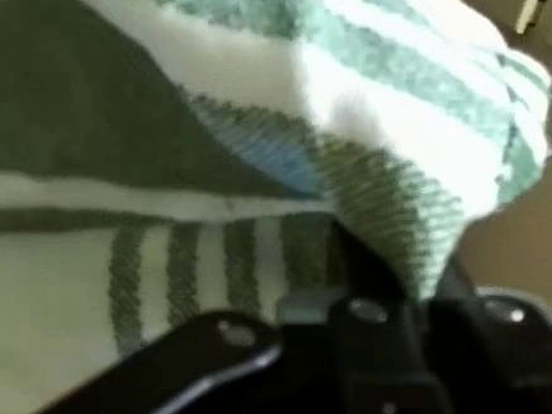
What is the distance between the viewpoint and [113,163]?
17.8 centimetres

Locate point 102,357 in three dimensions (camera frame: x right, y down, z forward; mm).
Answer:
(-30, 25, 156)

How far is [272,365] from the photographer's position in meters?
0.120

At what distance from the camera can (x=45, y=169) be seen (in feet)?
0.593

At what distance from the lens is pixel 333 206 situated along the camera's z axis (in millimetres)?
145

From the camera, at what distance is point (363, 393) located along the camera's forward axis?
0.337ft

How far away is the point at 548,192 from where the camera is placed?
33.98 inches

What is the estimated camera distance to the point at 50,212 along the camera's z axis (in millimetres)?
181

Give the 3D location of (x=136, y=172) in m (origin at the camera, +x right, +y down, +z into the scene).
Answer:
(-0.027, -0.007, 0.178)

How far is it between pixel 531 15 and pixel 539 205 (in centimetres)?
17.9

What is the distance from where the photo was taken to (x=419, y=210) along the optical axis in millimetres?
139

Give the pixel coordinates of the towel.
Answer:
(26, 59)
